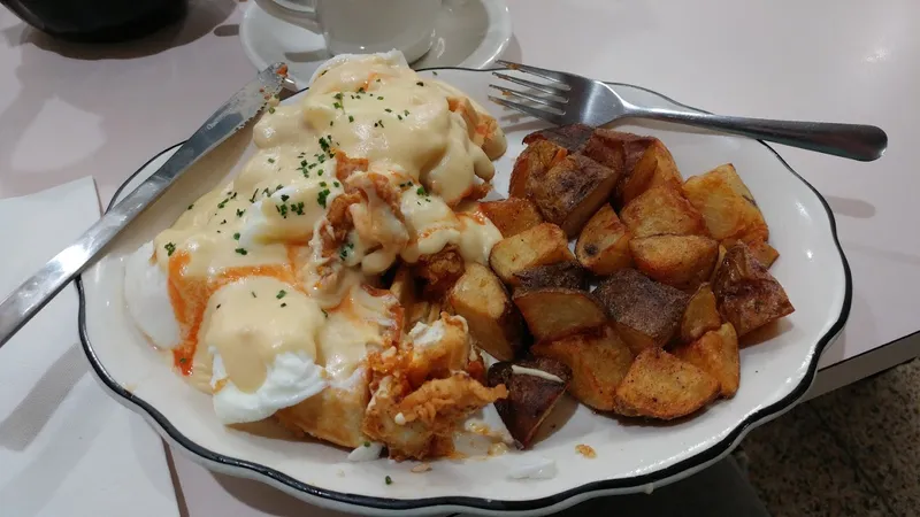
<question>Distance between the silver fork near <610, 108> and the egg white near <271, 392> please
Use mm. A rough figure will do. Number only.</question>
<answer>237</answer>
<question>Give the depth of the silver fork relative to the camera. Use mm. A rough figure will do. Number only.</question>
<answer>481</answer>
<question>Which is the longer object end to end, the fork handle or the roasted potato chunk near <664, 387>?</question>
<answer>fork handle</answer>
